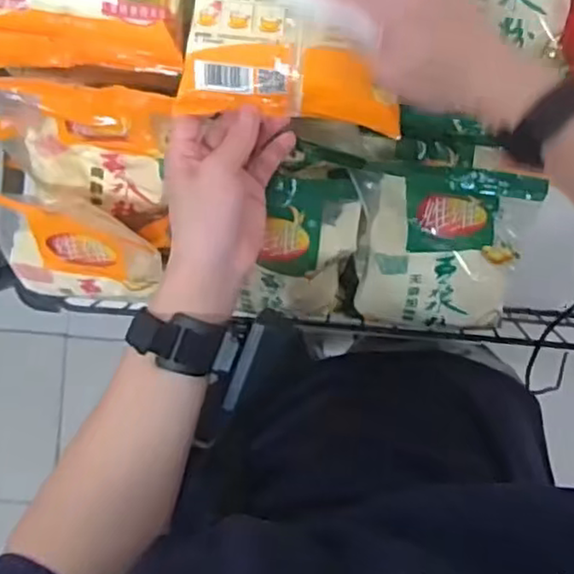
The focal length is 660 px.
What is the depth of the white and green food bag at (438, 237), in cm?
59.0
